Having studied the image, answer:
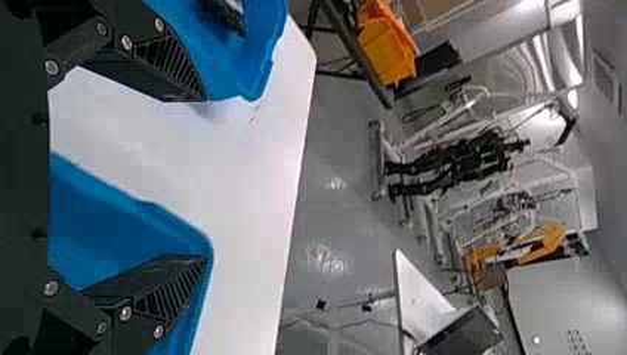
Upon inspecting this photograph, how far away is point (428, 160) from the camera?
3106 mm

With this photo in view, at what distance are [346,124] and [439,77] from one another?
239.7 cm

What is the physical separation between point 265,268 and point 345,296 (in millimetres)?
1807

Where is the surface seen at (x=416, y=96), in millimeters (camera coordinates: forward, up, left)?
(4979, 1231, -1517)

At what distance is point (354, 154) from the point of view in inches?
119.52

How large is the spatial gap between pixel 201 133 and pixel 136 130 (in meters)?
0.09

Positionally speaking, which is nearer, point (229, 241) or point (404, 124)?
point (229, 241)

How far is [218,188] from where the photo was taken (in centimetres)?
43.4

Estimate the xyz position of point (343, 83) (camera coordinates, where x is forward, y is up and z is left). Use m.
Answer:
(3.481, 1.003, -0.273)

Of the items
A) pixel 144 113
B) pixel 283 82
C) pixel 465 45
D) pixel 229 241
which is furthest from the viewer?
pixel 465 45

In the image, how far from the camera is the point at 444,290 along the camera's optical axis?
404.8cm

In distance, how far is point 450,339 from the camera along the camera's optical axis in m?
0.96

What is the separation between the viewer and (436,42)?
478.7 cm

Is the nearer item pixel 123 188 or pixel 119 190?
pixel 119 190

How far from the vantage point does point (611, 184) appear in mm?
5407

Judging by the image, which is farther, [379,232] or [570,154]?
[570,154]

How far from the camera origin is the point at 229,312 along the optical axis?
1.267ft

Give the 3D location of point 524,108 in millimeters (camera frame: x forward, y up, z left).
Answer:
(4588, 970, -2960)

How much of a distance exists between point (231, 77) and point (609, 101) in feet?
18.67

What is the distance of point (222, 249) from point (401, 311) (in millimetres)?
752

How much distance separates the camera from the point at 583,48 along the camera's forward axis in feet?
13.73

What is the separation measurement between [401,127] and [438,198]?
121.9 cm

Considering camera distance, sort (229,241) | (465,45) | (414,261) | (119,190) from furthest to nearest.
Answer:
(465,45)
(414,261)
(229,241)
(119,190)
